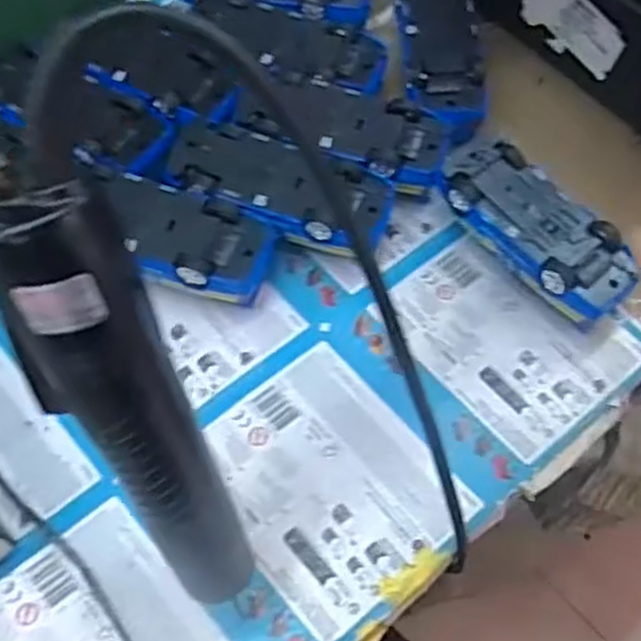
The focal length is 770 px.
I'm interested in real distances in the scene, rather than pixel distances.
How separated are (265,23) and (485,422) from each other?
0.979 feet

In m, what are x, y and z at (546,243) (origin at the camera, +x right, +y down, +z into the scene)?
(0.128, -0.043, 0.433)

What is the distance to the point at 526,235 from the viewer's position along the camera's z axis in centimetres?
43.7

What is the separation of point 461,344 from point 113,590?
0.746 ft

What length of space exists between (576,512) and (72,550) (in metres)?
0.39

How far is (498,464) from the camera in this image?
15.93 inches

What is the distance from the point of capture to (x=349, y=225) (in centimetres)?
45.0

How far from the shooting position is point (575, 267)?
43.1 centimetres

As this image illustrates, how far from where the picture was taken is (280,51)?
0.52 metres

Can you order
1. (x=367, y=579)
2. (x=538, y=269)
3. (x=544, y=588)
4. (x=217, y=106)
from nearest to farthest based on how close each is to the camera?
(x=367, y=579), (x=538, y=269), (x=217, y=106), (x=544, y=588)

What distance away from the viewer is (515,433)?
0.41 m

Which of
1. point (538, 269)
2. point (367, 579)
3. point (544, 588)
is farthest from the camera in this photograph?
point (544, 588)

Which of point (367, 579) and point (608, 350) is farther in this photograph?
point (608, 350)

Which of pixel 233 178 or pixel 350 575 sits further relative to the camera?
pixel 233 178

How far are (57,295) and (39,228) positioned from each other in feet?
0.07

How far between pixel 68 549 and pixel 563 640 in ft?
2.75

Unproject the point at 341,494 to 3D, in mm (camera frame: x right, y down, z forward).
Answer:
(11, 92, 402)

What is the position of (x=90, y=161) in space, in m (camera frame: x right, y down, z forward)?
(-0.131, -0.090, 0.471)

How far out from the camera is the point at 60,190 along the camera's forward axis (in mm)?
218

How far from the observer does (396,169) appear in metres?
0.47

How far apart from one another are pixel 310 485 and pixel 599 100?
331 millimetres

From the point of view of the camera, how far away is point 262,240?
1.459 feet

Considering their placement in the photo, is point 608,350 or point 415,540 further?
point 608,350
